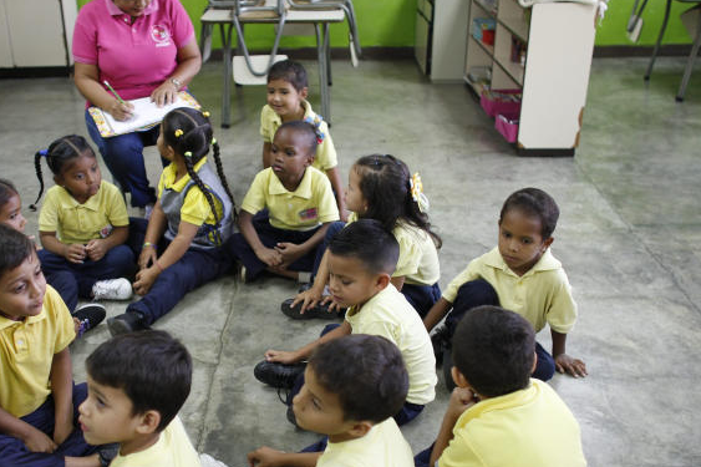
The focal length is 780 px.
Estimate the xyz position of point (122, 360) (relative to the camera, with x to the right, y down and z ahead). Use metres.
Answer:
(-0.39, 0.22, 1.29)

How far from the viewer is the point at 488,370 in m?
1.54

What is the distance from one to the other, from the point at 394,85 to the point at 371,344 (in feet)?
14.9

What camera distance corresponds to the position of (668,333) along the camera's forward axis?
8.69 feet

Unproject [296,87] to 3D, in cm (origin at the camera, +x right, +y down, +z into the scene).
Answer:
(-22, -59, 320)

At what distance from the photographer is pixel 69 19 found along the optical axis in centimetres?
582

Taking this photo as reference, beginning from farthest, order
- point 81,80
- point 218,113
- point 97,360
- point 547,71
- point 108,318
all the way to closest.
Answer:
point 218,113 → point 547,71 → point 81,80 → point 108,318 → point 97,360

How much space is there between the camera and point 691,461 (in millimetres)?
2042

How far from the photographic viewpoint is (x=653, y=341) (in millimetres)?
2592

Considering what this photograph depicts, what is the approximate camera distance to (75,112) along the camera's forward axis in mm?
5045

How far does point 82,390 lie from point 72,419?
9cm

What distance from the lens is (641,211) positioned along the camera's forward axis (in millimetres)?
3675

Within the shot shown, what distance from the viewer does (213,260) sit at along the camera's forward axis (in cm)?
288

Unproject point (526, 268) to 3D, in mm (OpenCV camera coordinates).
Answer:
(486, 100, 2229)

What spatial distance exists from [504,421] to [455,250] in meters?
1.69

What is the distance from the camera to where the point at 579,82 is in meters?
4.21

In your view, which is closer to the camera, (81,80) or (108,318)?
(108,318)

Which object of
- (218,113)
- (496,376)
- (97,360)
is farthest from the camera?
(218,113)

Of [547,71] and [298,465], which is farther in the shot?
[547,71]

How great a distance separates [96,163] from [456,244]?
147 centimetres

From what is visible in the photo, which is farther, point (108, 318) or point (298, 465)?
point (108, 318)

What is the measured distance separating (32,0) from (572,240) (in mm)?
4478

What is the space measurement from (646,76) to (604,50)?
731mm
